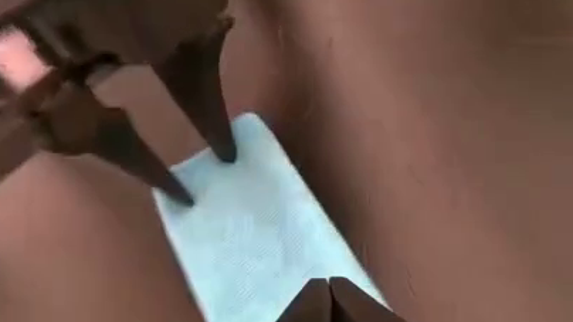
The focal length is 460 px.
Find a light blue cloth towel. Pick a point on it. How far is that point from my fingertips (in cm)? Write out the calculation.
Where the fingertips would meet: at (324, 296), depth ≈ 10.9 cm
Light blue cloth towel: at (256, 239), depth ≈ 24.5 cm
Ahead = object depth − fingertip depth = 24.5 − 10.9 = 13.6 cm
Right of the fingertips ≈ -2.3 cm
Down from the fingertips ≈ -0.7 cm
Straight-line distance = √(ahead² + right² + down²) = √(13.6² + (-2.3)² + (-0.7)²) = 13.8 cm
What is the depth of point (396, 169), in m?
0.230
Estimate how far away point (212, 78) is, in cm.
25.5
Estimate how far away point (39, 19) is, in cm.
18.3
